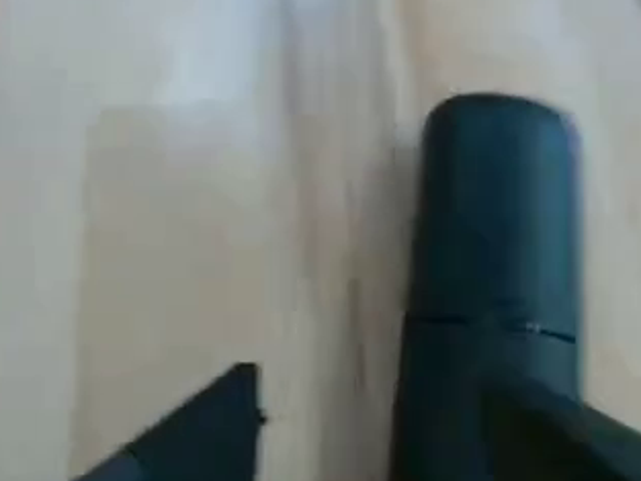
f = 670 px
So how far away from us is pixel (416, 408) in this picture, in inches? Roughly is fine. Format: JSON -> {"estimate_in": 5}
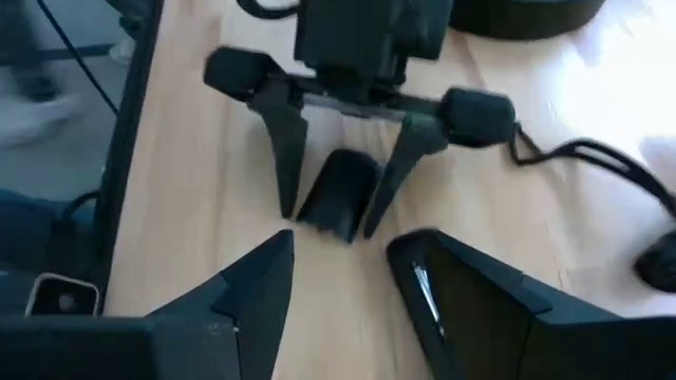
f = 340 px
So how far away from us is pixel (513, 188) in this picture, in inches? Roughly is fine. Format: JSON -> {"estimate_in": 10}
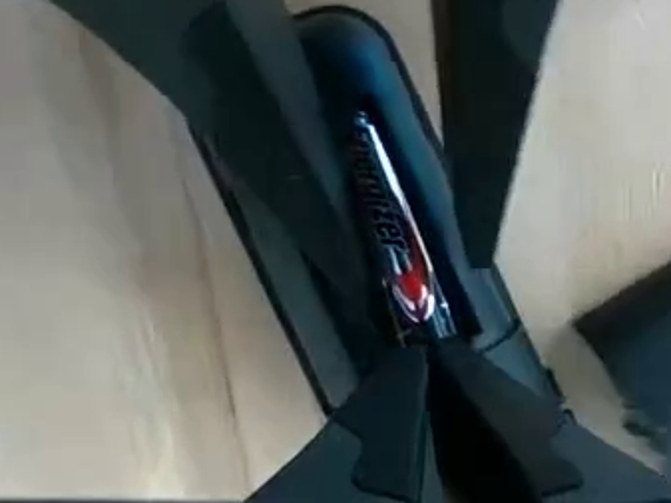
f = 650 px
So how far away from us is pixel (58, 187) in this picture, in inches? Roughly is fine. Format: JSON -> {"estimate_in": 5}
